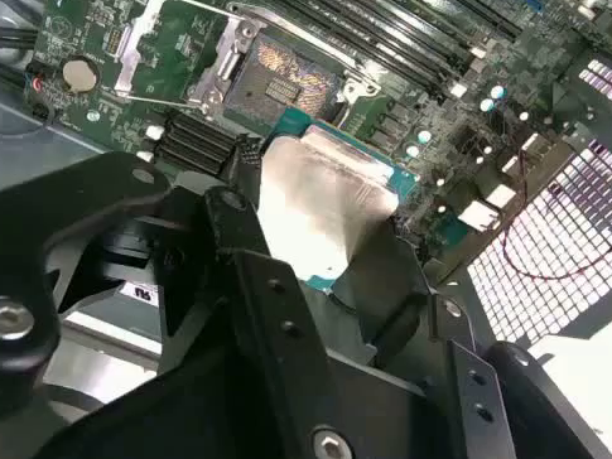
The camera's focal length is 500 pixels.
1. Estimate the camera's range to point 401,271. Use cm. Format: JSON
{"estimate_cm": 13.6}
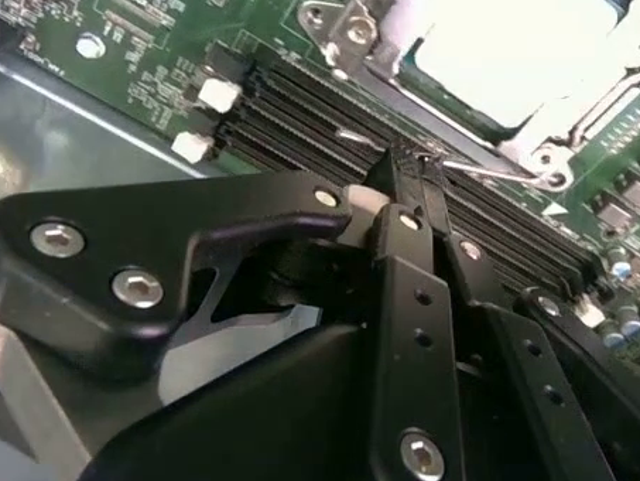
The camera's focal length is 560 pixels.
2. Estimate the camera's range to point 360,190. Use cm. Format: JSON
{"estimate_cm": 12.9}
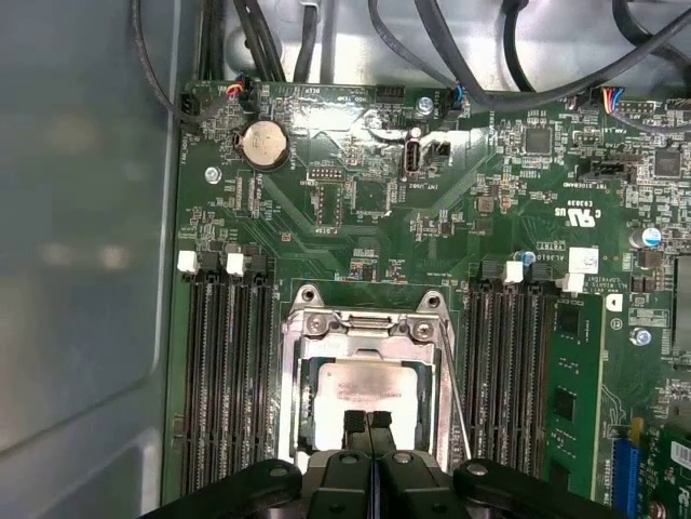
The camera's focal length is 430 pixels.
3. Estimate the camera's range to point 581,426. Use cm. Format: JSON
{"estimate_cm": 16.2}
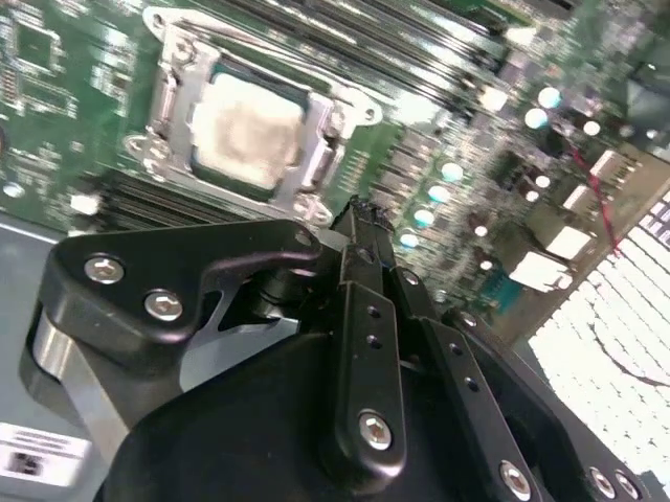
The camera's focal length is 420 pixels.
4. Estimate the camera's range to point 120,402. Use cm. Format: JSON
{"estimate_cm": 6.3}
